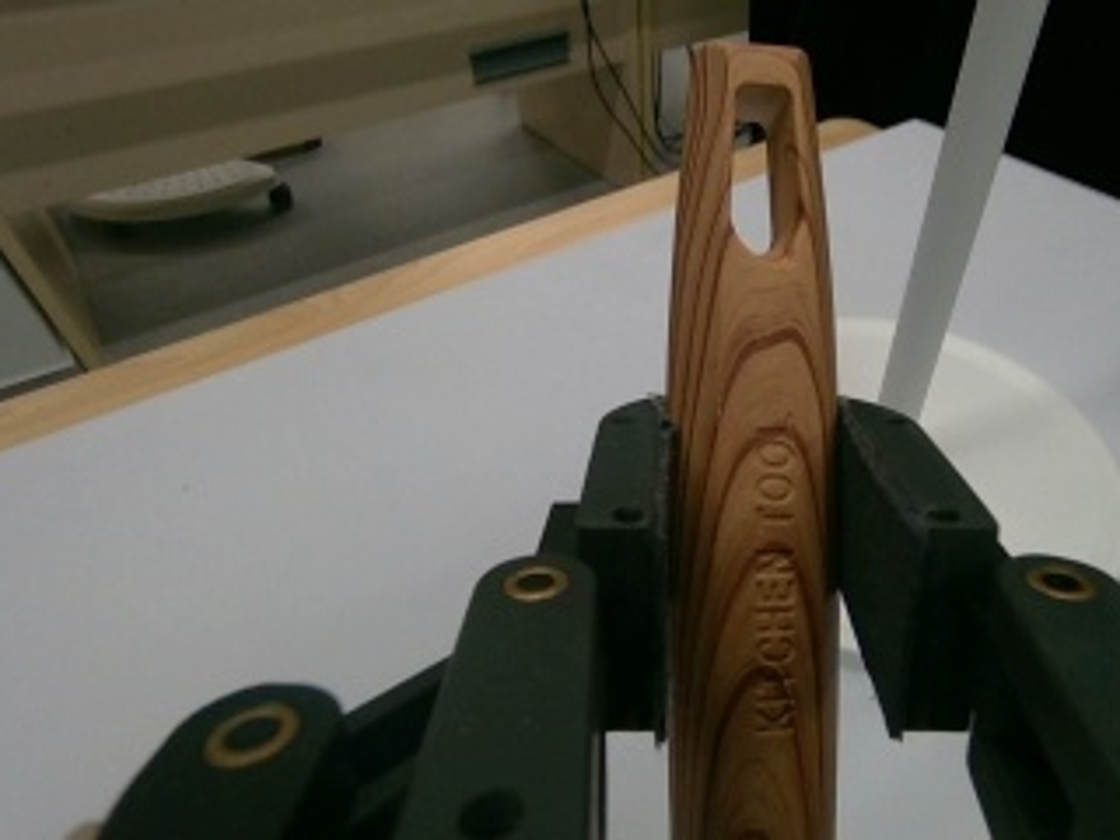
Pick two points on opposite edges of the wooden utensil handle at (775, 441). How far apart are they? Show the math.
Physical span ≈ 2.0 cm
Opposite edges: (680, 441), (834, 441)
Span in pixels = 834 − 680 = 154 px
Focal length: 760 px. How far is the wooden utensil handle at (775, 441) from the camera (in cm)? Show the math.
Depth = focal length × physical span ÷ span in pixels = 760 × 2.0 ÷ 154 = 9.9 cm
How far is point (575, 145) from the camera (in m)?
2.090
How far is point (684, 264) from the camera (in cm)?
10.0
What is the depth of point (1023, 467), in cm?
34.4
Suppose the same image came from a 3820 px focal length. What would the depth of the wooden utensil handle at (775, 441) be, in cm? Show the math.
Depth = focal length × physical span ÷ span in pixels = 3820 × 2.0 ÷ 154 = 49.6 cm
